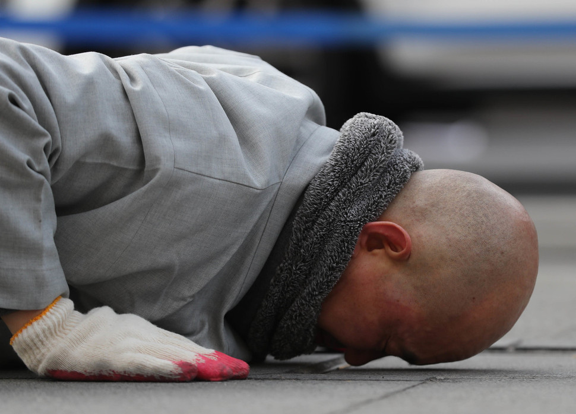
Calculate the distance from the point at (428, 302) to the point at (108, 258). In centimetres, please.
About 32.0 centimetres, straight-line.

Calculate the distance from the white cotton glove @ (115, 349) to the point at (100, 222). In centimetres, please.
About 13.5 centimetres, straight-line.

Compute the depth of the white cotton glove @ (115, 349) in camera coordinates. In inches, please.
I'd say 49.4 inches.

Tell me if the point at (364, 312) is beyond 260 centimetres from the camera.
No.

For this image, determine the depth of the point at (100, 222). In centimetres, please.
Roughly 131.8 centimetres from the viewpoint.

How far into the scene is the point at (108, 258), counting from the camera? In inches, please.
About 52.2 inches.

